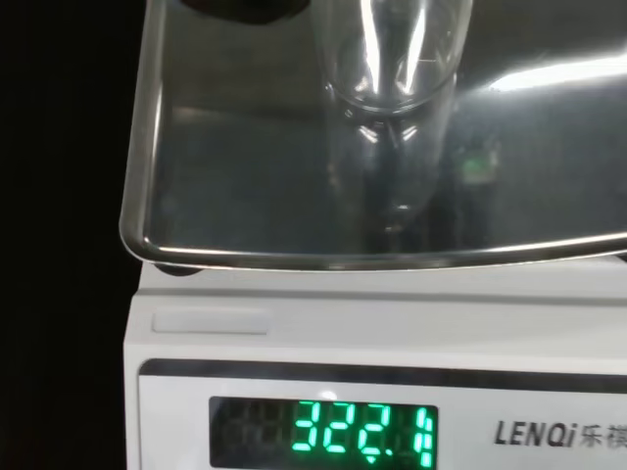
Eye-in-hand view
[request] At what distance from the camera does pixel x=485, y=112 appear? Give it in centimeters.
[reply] 21.2 cm
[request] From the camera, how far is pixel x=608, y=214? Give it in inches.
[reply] 7.6 in
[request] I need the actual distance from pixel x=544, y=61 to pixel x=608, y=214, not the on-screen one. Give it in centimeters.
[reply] 6.2 cm
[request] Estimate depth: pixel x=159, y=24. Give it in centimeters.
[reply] 23.6 cm
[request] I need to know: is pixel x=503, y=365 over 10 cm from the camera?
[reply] Yep
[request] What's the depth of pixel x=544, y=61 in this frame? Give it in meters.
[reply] 0.216 m
